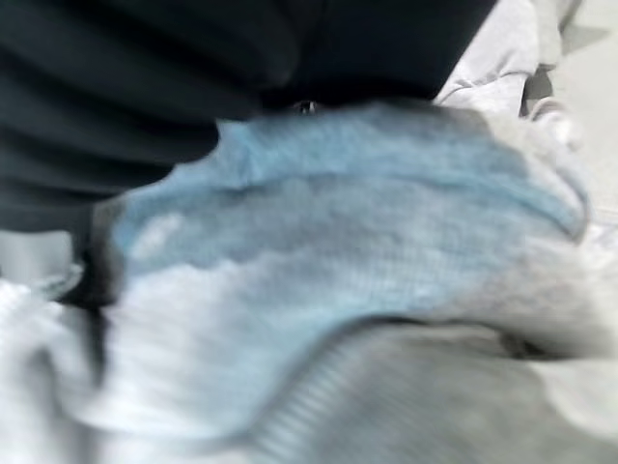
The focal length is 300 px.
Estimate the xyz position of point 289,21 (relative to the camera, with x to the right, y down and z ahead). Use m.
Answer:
(-0.001, -0.045, 0.061)

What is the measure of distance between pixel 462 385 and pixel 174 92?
0.119 metres

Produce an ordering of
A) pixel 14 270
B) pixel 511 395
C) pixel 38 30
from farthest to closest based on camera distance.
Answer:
pixel 14 270 → pixel 511 395 → pixel 38 30

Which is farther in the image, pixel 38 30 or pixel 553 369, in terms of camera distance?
pixel 553 369

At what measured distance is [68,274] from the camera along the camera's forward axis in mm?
142

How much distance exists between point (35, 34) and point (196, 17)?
0.122ft

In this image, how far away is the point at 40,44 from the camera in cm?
6.8

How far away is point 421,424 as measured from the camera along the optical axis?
8.9 centimetres

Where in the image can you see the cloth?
(368,242)

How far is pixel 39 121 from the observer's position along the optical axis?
0.078 m

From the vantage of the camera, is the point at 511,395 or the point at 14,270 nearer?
the point at 511,395

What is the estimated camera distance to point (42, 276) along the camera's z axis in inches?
5.49

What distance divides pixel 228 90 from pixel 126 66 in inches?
1.10

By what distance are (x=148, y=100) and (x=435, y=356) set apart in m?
0.115

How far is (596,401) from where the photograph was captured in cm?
8.7

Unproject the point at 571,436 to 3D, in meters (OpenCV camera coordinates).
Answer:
(0.077, 0.053, 0.083)

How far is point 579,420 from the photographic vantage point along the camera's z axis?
0.277ft

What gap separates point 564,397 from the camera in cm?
8.9
